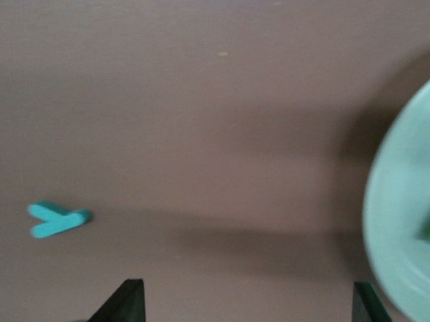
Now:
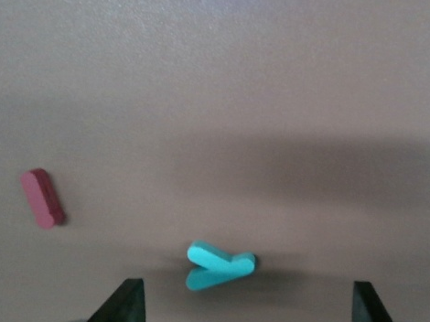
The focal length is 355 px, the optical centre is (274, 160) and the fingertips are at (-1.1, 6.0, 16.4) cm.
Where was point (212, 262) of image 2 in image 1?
[51, 216]
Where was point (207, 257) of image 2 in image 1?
[45, 212]
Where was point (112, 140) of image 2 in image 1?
out of view
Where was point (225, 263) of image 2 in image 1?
[60, 216]
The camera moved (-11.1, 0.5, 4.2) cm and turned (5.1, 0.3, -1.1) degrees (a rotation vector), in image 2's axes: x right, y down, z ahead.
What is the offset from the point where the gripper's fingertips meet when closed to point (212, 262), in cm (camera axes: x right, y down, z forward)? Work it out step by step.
Match in image 1: (51, 216)
Lens distortion: small
With the camera's turn undone = (51, 216) rotated by (-5.1, -0.3, 1.1) degrees = (43, 245)
Parallax in x = 43 - 212 = -169 px
Pixels from centre = 43 - 274 = -231 px
Depth = (focal length * move right - pixels from centre * move ahead) / parallax = (355 * (-11.1) - (-231) * 4.2) / (-169) = (-3940.5 - (-970.2)) / (-169) = -2970.3 / (-169) = 17.6 cm
Right of the camera = (x - centre x) * depth / focal length = (212 - 274) * 17.6 / 355 = -3.1 cm
Down from the camera = (y - centre y) * depth / focal length = (262 - 160) * 17.6 / 355 = 5.1 cm
Offset = (right, down, depth) - fingertips = (-3.1, 5.1, 17.6) - (-1.1, 6.0, 16.4) = (-2.0, -0.9, 1.2) cm
Between the fingers? maybe
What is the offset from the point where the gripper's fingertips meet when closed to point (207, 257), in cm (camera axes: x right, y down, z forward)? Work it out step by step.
Match in image 1: (45, 212)
Lens distortion: small
With the camera's turn undone = (45, 212) rotated by (-5.1, -0.3, 1.1) degrees = (37, 240)
Parallax in x = 37 - 207 = -170 px
Pixels from centre = 37 - 274 = -237 px
Depth = (focal length * move right - pixels from centre * move ahead) / parallax = (355 * (-11.1) - (-237) * 4.2) / (-170) = (-3940.5 - (-995.4)) / (-170) = -2945.1 / (-170) = 17.3 cm
Right of the camera = (x - centre x) * depth / focal length = (207 - 274) * 17.3 / 355 = -3.3 cm
Down from the camera = (y - centre y) * depth / focal length = (257 - 160) * 17.3 / 355 = 4.7 cm
Offset = (right, down, depth) - fingertips = (-3.3, 4.7, 17.3) - (-1.1, 6.0, 16.4) = (-2.2, -1.3, 0.9) cm
Between the fingers? maybe
